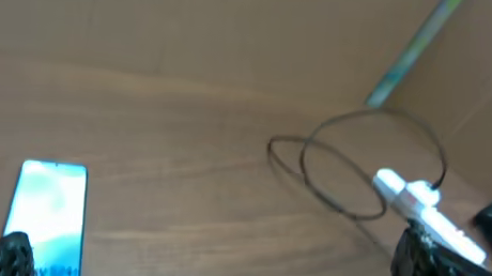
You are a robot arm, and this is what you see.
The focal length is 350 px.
the phone L/R of the jaws:
Left
end effector approach distance the phone:
21 cm
